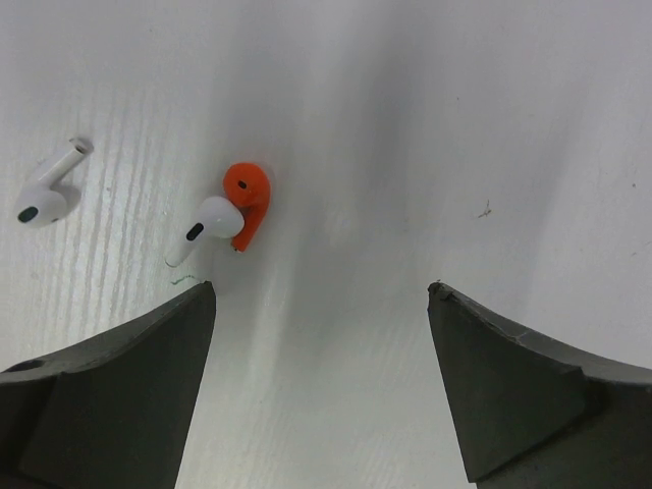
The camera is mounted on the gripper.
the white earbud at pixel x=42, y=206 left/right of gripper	Left.
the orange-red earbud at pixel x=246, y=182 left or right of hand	Left.
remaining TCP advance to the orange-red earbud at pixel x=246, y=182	2.3 cm.
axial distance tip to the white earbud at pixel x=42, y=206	0.7 cm.
